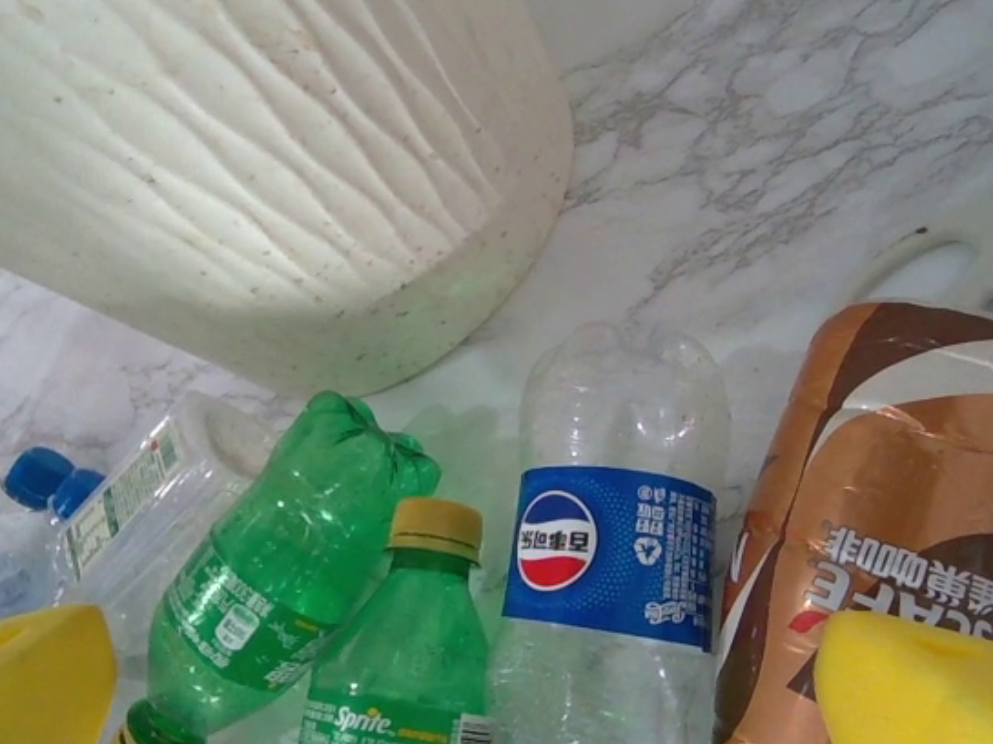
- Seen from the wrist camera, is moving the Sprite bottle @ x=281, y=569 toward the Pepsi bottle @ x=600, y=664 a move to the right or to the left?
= right
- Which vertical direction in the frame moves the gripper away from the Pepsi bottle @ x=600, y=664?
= up
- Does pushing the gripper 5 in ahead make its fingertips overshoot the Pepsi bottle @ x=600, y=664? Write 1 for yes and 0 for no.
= 1
